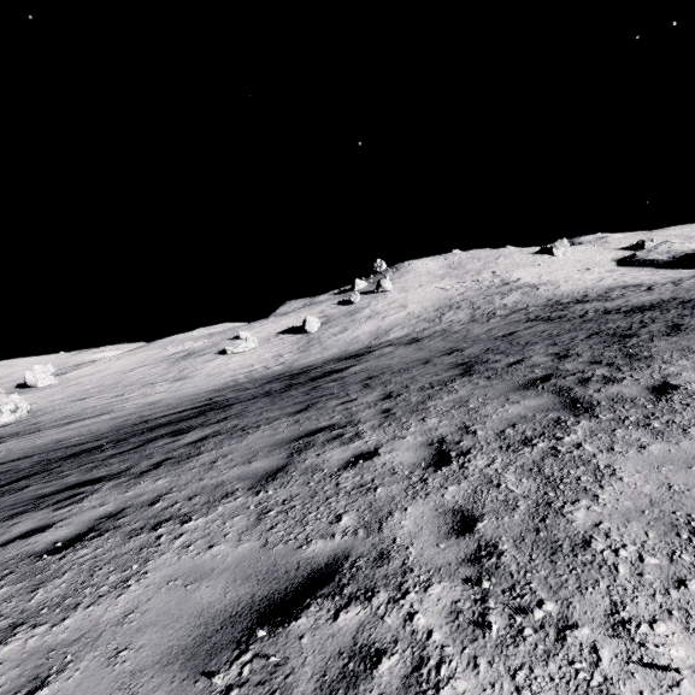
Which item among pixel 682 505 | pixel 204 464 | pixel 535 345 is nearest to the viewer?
pixel 682 505

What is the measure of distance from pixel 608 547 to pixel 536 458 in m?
1.48

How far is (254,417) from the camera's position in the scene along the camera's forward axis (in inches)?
385

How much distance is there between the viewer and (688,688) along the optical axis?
1.55 m

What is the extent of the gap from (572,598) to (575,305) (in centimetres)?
2660

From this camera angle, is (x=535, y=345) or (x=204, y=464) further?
(x=535, y=345)

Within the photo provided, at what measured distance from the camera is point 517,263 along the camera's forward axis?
2672 inches

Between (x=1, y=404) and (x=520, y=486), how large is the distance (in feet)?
133

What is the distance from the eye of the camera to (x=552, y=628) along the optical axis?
76.1 inches

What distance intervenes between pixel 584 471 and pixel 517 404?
7.91ft

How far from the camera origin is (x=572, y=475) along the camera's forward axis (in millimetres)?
3364

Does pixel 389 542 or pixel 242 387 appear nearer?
pixel 389 542

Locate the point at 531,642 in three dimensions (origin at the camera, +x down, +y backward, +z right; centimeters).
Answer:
(149, -188, 93)

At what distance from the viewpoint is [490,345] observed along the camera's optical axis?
14.2m

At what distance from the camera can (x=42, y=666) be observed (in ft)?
7.87

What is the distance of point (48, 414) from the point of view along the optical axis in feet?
103

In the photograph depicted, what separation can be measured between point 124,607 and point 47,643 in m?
0.45

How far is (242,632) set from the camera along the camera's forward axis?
91.8 inches

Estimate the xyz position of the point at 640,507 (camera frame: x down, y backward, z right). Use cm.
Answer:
(117, -271, 213)

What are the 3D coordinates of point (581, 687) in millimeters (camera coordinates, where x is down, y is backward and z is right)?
(1496, -1630, 1030)

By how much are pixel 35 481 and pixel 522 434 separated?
29.8 feet

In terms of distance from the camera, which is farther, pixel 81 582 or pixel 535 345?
pixel 535 345

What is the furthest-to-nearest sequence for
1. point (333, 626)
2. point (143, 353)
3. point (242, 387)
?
point (143, 353) → point (242, 387) → point (333, 626)
